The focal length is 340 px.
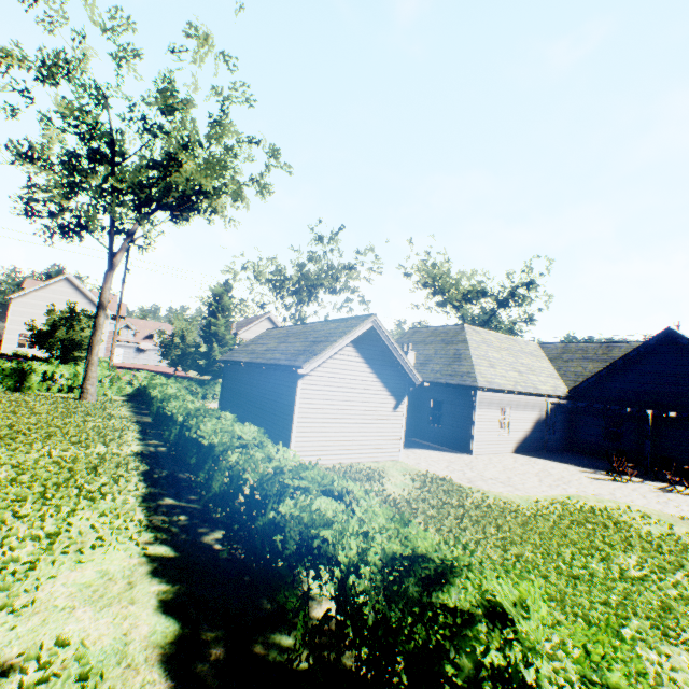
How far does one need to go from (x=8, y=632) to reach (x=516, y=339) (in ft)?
99.7

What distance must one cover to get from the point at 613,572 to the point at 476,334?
18.8 m

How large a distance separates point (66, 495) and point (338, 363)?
27.6 feet

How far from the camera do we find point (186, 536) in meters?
6.29

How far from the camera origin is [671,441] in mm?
18578

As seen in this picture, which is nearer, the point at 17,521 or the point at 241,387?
the point at 17,521

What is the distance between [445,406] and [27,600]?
17.6m

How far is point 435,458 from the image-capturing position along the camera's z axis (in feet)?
51.7

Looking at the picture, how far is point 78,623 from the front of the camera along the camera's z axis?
395 centimetres

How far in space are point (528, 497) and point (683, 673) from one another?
7026mm

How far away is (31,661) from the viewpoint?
11.2ft

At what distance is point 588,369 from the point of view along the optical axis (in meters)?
24.2

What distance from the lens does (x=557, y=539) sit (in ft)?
26.2

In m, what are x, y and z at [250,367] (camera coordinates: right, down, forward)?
(-4.53, 1.11, 16.56)

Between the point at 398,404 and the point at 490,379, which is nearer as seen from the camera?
the point at 398,404

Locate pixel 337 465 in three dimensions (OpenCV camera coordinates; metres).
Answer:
(-0.26, 4.46, 12.69)

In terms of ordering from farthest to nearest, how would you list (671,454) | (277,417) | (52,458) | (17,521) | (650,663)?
(671,454) > (277,417) > (52,458) > (17,521) > (650,663)

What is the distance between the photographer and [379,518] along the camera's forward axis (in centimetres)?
398

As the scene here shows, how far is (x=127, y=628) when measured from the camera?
13.2ft

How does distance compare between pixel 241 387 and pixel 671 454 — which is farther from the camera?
pixel 671 454

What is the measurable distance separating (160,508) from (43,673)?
13.3 ft

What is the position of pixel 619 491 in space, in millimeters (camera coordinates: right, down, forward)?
(10617, 5672, 13297)

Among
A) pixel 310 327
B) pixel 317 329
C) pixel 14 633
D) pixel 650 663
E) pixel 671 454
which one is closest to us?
pixel 14 633
